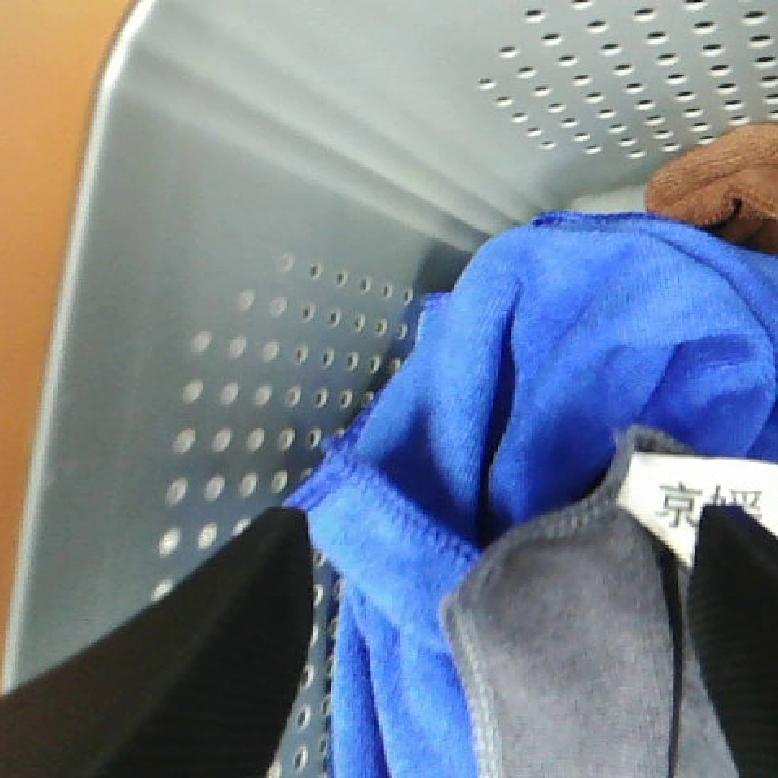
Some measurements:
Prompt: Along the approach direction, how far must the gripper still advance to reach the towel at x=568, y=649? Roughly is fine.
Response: 32 mm

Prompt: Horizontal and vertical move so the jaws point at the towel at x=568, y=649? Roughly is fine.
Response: 15 mm right; 44 mm down

